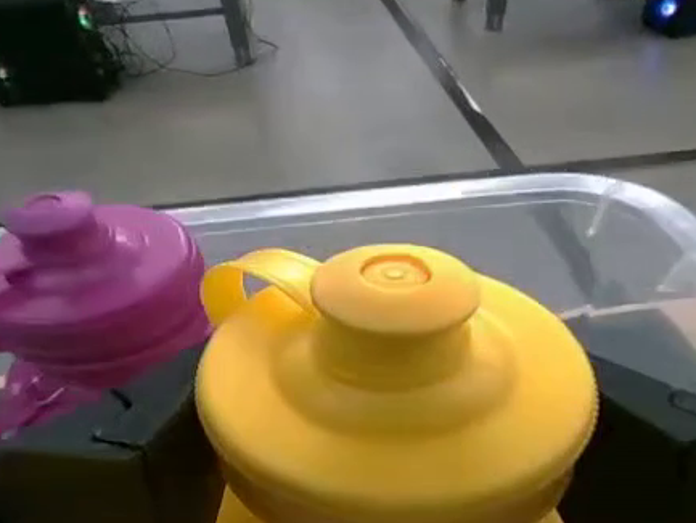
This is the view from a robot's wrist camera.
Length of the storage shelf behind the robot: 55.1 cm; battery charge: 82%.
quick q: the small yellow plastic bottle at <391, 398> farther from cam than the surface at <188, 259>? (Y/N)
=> N
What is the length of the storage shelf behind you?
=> The storage shelf behind me is 55.1 cm long.
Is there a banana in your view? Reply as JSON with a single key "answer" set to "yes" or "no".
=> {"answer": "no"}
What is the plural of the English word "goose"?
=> Geese
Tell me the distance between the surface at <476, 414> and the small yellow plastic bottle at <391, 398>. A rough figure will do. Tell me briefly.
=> My estimate is 0.01 metres.
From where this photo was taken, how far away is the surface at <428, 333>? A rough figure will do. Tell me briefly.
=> The camera is 0.07 metres from the surface at <428, 333>.
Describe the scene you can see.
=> A yellow plastic object with a round knob and a loop is close to the camera, with a similar purple one to its left. Behind them is the rim of a clear container, and beyond it a grey floor with dark lines. Some cables and dark equipment with small lights are in the background.
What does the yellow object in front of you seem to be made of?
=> It seems to be made of plastic.
